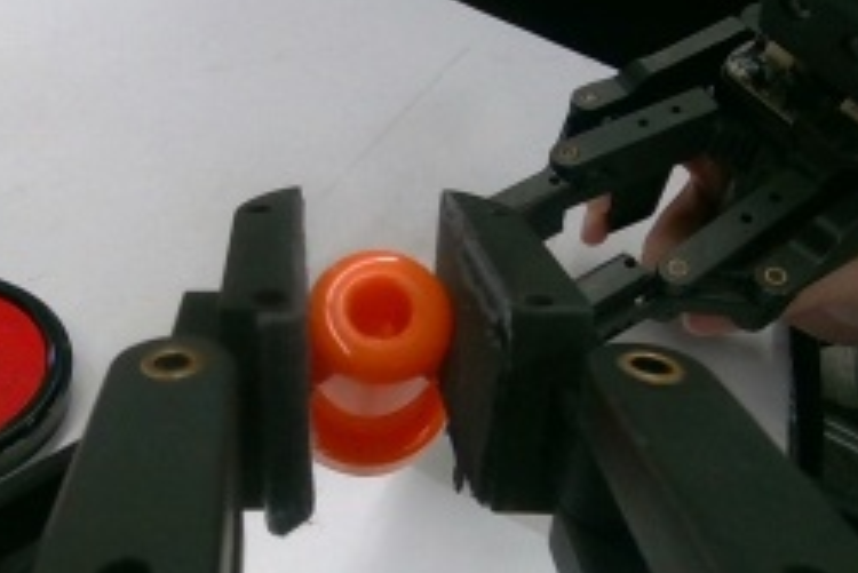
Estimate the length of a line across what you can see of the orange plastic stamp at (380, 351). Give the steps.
Actual size ≈ 3.0 cm
Edge pixels: (380, 252), (380, 471)
Size in pixels = 471 - 252 = 219 px
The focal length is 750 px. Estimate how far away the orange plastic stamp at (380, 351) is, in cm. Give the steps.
Depth = focal length · actual size / size in pixels = 750 · 3.0 / 219 = 10.3 cm
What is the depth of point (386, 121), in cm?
35.8
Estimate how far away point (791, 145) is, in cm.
19.4
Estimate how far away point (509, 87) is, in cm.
41.2
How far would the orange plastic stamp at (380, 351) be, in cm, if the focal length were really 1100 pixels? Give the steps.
Depth = focal length · actual size / size in pixels = 1100 · 3.0 / 219 = 15.1 cm
